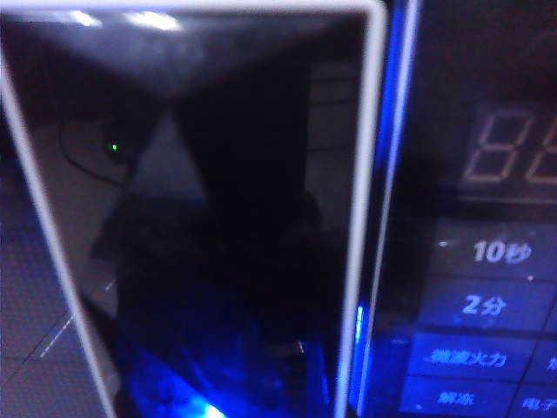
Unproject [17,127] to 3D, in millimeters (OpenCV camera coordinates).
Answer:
(-30, -9, 44)

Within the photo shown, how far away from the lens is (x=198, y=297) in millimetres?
53

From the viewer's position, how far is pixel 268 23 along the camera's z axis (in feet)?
0.130

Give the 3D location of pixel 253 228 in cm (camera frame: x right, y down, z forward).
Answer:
(-0.4, 0.3, 4.8)

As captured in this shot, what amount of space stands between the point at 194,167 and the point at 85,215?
0.016 meters

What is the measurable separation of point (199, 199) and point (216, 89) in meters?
0.013

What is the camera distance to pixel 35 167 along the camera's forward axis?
0.046 m

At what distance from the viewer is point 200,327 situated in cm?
5.6

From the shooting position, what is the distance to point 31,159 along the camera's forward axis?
0.046 meters

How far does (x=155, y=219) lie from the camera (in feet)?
0.158

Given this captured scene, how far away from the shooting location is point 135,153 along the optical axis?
0.045 metres

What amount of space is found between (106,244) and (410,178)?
1.58 inches

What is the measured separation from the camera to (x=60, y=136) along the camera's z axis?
44mm

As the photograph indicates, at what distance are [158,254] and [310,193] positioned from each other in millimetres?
21

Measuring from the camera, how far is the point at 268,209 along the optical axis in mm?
47

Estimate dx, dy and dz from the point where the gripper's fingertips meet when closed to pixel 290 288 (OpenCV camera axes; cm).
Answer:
(1.0, -2.6, -4.3)

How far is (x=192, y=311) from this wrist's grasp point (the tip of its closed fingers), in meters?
0.047

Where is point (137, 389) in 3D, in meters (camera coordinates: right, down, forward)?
(-0.024, 0.029, 0.064)
